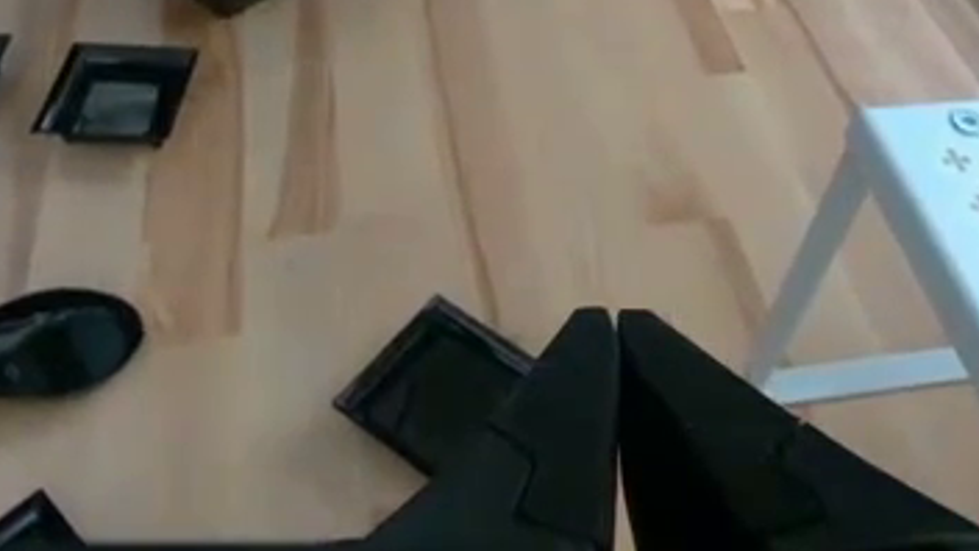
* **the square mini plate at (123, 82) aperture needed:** 6.2 centimetres
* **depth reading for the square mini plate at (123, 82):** 43.9 centimetres
